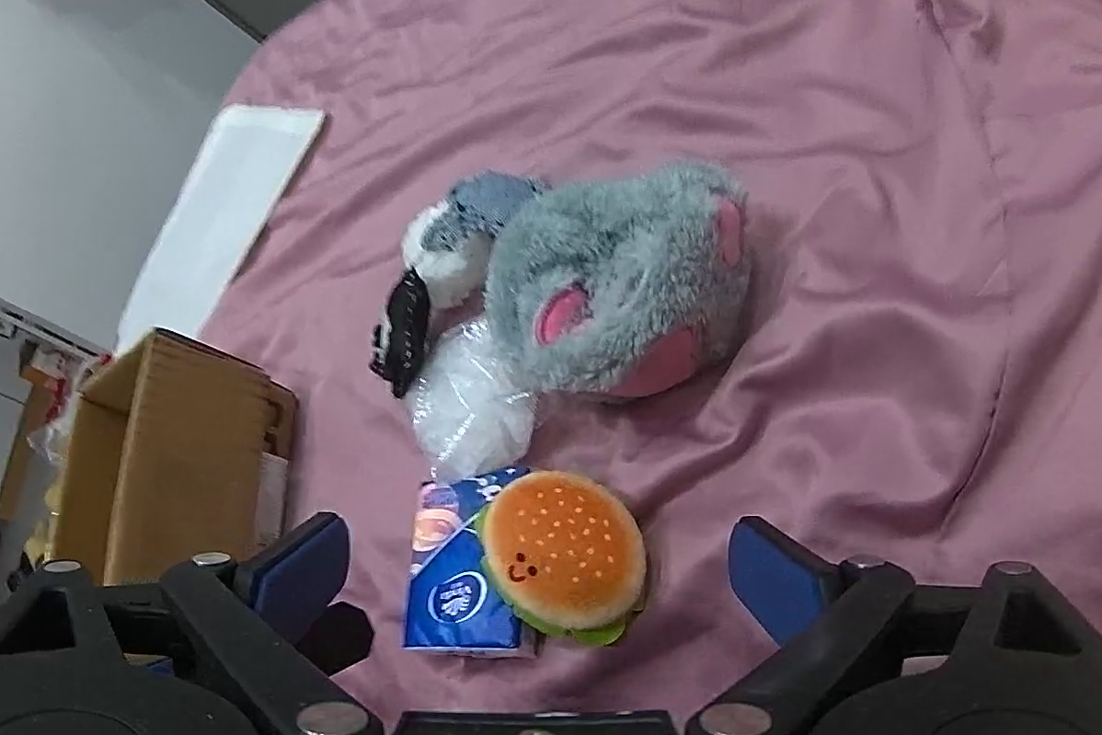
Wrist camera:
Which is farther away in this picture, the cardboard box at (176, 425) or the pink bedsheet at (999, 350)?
the cardboard box
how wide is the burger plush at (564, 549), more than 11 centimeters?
no
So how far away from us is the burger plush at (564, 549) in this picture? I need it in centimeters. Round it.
21 centimeters
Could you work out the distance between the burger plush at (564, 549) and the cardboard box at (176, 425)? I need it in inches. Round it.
9 inches
